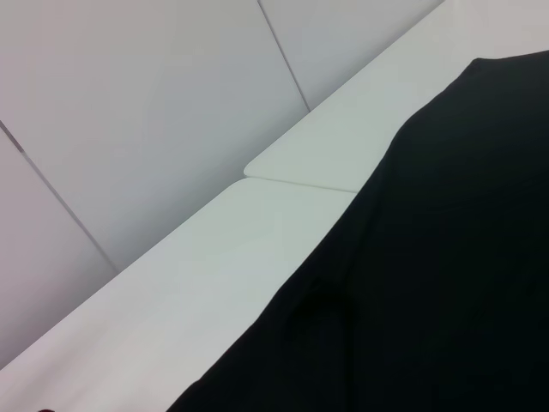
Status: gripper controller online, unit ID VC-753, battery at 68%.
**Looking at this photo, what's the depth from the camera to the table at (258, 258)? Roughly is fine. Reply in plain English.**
From the lens, the table at (258, 258) is about 549 mm away.

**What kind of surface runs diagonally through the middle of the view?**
It is a smooth white surface, like a tabletop.

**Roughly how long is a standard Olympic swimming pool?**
An Olympic swimming pool is 50 metres long.

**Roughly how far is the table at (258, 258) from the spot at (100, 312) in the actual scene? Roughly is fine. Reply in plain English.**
In the real scene, the table at (258, 258) and the spot at (100, 312) are separated by 213 mm, point to point.

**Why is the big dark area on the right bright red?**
It isn't red; the dark area on the right is black.

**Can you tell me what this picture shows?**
It is a tilted view of white surfaces with a seam between them, pale panels with thin dark joints behind, and a large black area that looks like fabric on the right.

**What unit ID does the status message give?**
VC-753

